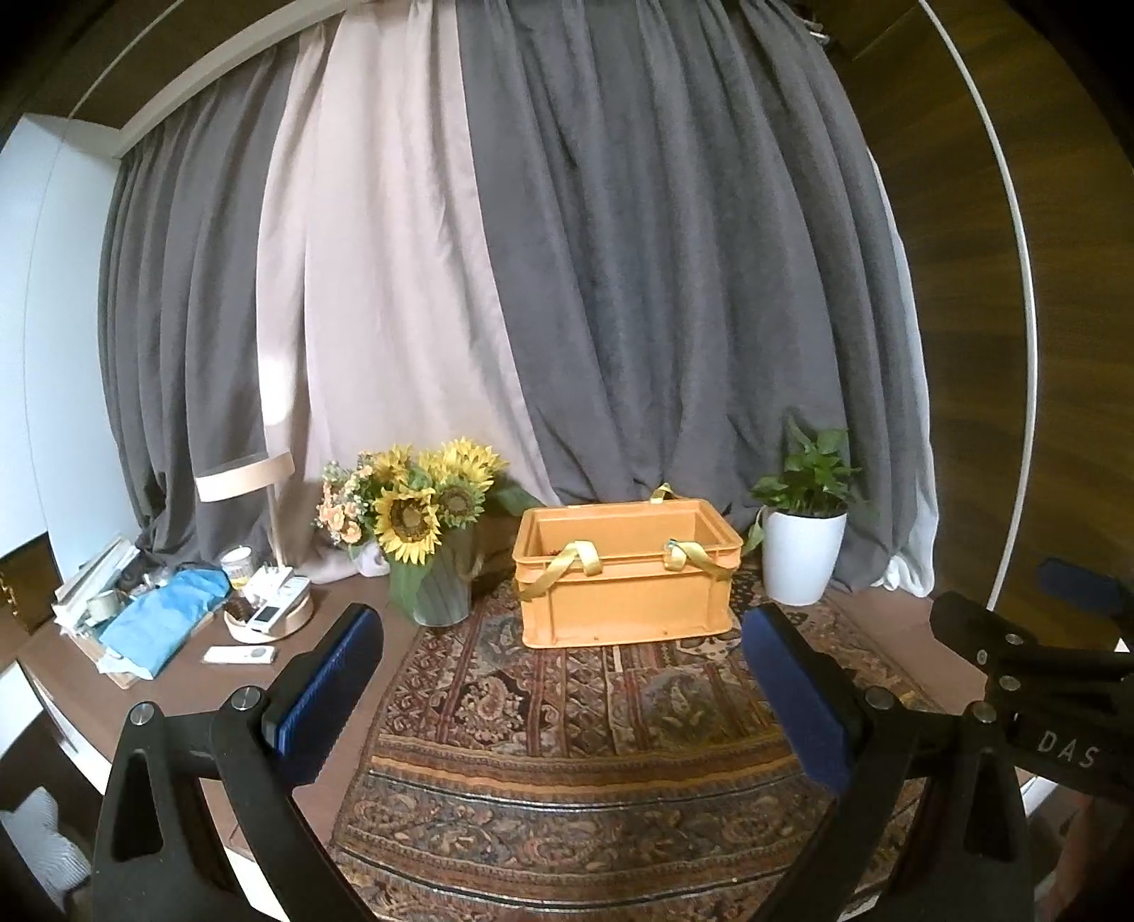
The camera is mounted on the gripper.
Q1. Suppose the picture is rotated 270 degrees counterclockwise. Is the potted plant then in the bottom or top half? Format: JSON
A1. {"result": "bottom"}

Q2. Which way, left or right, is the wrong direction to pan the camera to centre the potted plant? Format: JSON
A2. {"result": "left"}

